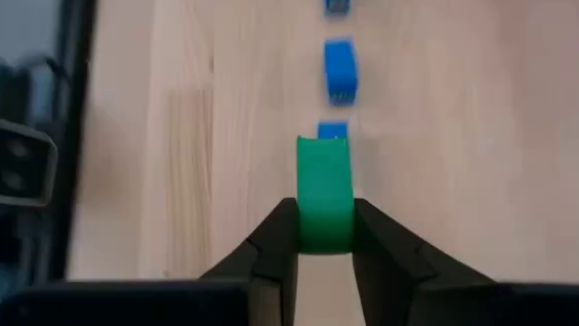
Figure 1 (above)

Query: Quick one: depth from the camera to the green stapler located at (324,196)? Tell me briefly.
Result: Around 3.8 in.
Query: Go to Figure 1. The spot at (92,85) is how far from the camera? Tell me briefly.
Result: Roughly 9.3 in from the viewpoint.
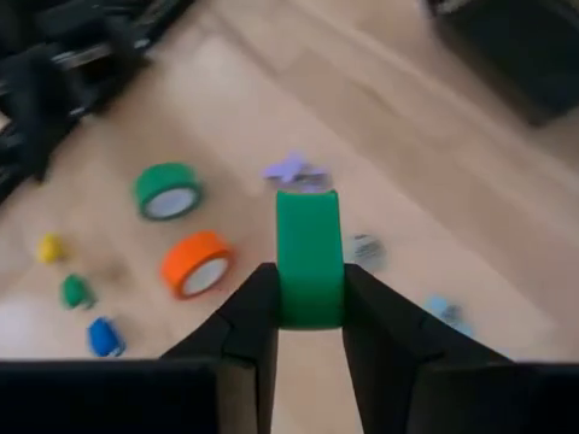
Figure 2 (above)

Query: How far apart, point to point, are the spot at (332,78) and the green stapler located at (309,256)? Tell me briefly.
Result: Looks like 12.4 in.
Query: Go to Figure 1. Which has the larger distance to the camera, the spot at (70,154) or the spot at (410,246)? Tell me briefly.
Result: The spot at (70,154), I'd say.
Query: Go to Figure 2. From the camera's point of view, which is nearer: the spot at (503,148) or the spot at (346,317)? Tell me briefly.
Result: The spot at (346,317) is closer to the camera.
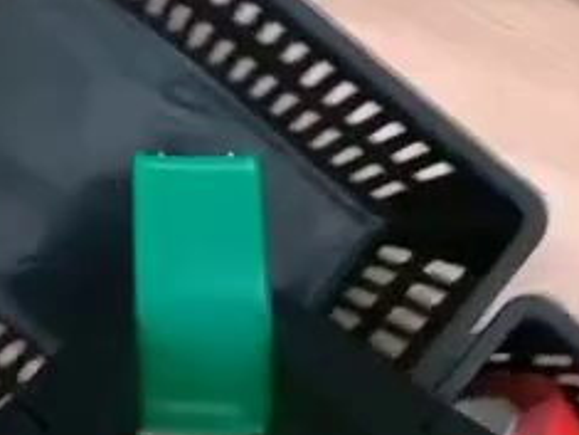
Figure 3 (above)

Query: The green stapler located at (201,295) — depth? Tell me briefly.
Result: It's roughly 3.9 in from the lens.
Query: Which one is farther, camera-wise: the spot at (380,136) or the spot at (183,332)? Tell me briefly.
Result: The spot at (380,136) is the farther one.
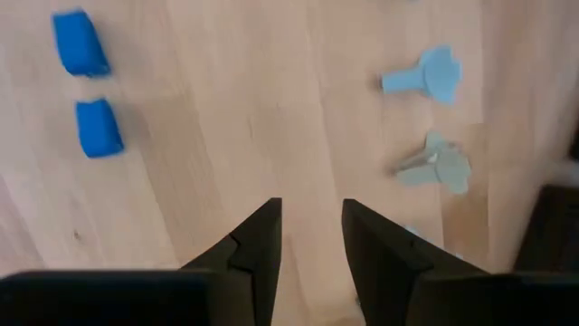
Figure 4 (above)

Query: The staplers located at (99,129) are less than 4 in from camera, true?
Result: No
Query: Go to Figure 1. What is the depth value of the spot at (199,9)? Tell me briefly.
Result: I'd say 9.3 in.
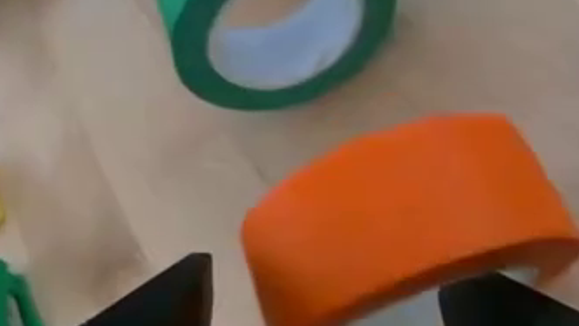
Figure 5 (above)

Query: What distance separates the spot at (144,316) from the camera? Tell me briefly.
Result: That's 3.0 in.
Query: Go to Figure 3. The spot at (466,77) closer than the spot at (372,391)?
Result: No
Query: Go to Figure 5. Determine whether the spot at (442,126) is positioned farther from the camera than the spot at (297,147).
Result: No
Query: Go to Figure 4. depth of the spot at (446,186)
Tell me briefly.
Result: It's roughly 10.3 in from the lens.
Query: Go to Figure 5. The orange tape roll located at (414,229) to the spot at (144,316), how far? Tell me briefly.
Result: Roughly 1.6 in in a straight line.
